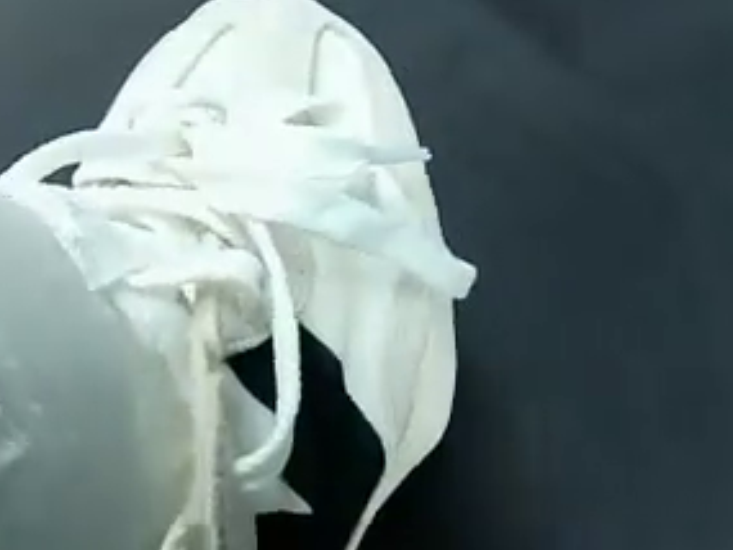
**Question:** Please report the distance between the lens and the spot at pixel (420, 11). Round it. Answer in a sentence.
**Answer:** Measured from the camera, the spot at pixel (420, 11) is 29 centimetres away.

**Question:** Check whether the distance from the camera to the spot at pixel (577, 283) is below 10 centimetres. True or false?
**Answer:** False

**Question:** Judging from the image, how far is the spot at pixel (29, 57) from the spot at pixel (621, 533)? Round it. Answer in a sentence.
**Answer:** Measured in 3D, the distance from the spot at pixel (29, 57) to the spot at pixel (621, 533) is 42 centimetres.

